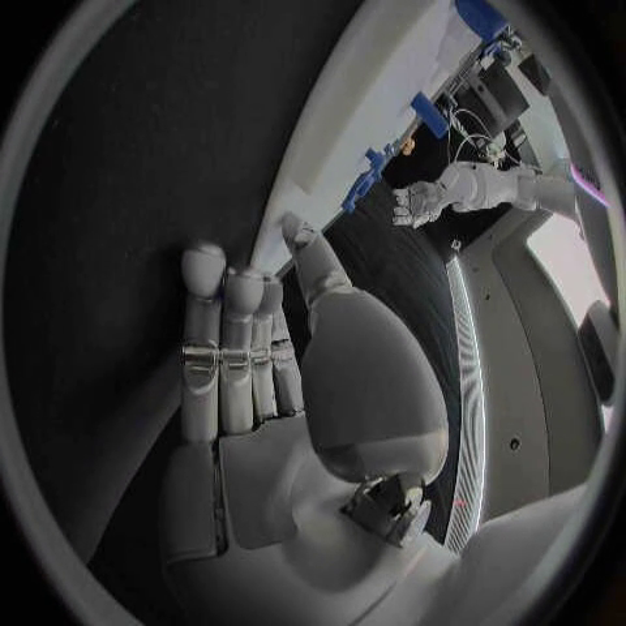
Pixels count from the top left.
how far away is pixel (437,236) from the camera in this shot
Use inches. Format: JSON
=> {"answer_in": 85}
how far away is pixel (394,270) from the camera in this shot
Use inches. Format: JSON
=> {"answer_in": 50}
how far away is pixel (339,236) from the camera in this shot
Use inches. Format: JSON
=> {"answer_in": 43}
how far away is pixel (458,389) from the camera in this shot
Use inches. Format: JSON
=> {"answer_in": 50}
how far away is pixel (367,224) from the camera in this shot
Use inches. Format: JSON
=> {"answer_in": 52}
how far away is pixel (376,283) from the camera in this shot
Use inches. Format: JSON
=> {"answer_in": 43}
